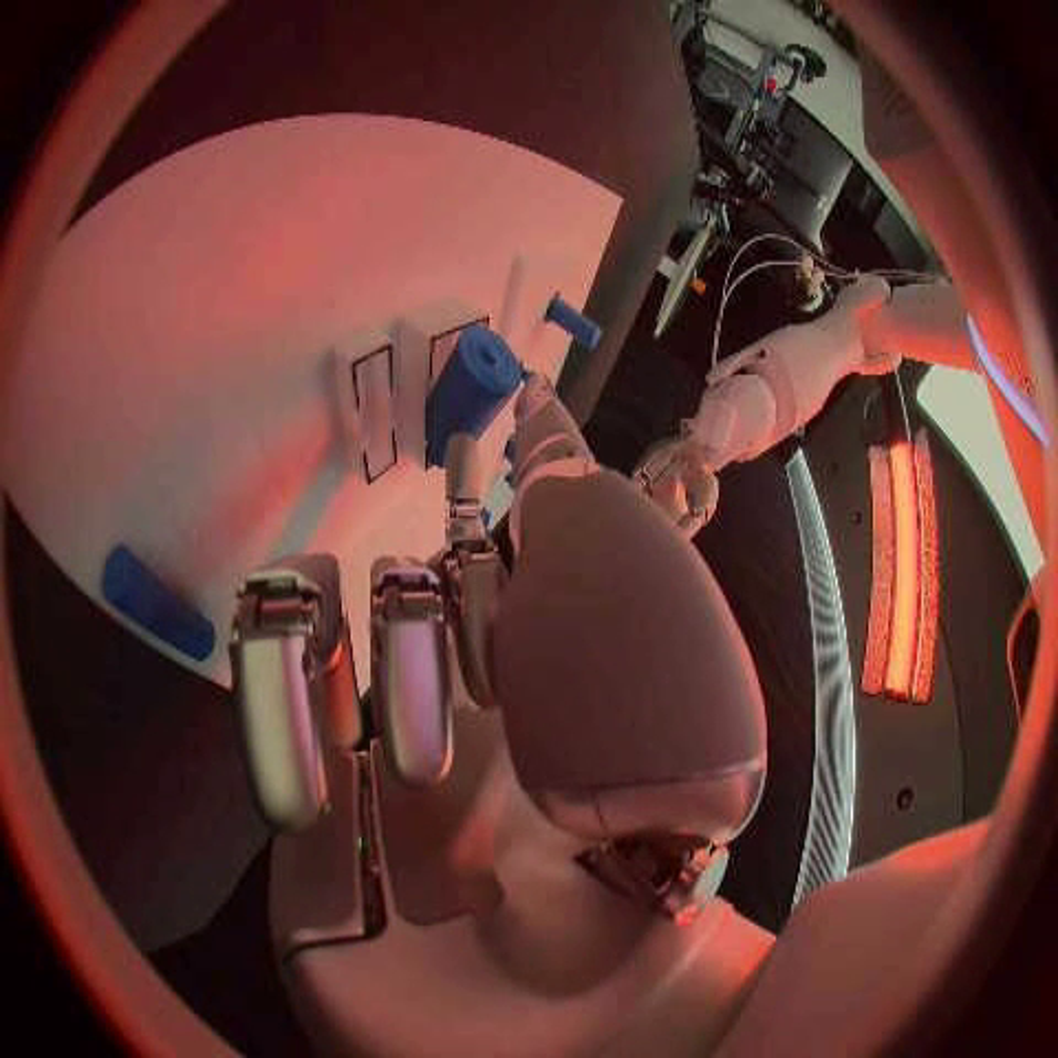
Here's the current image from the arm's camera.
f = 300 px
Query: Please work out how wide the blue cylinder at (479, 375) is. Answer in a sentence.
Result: I'd put it at 3.0 cm.
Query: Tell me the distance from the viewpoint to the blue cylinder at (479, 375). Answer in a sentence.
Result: It's 11.4 cm away.
